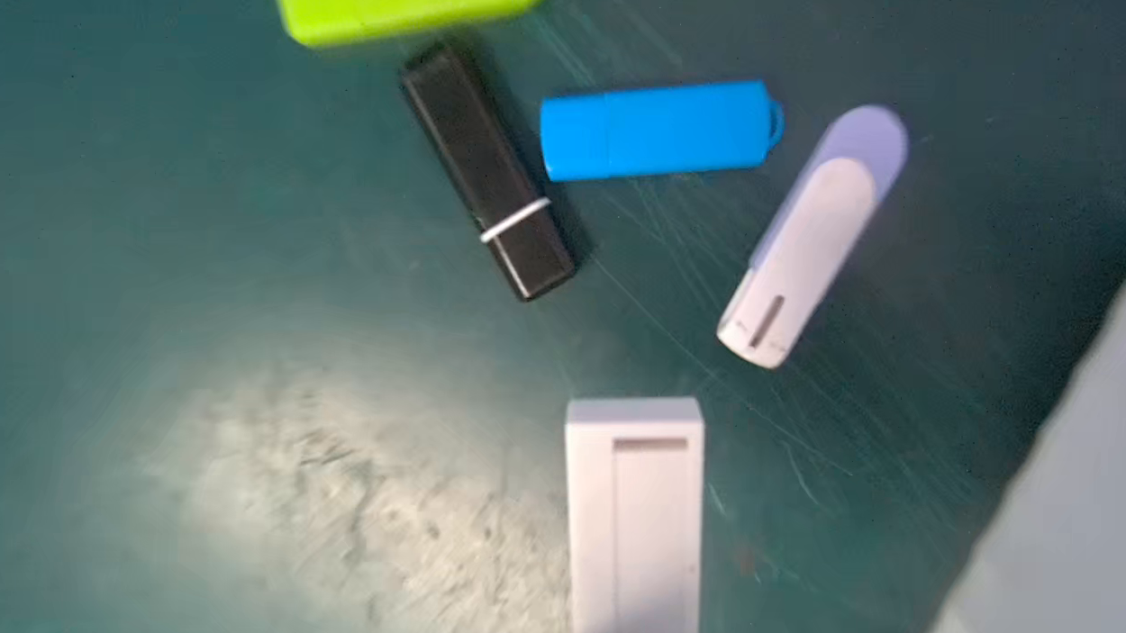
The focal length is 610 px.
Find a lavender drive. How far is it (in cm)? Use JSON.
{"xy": [813, 234], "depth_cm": 14.3}
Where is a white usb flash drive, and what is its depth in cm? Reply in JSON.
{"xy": [633, 533], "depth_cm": 8.2}
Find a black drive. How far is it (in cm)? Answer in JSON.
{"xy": [490, 173], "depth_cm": 14.2}
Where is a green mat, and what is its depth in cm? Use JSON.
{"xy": [27, 402], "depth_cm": 15.7}
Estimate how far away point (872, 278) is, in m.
0.154
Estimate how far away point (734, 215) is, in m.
0.152
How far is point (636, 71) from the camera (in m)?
0.147
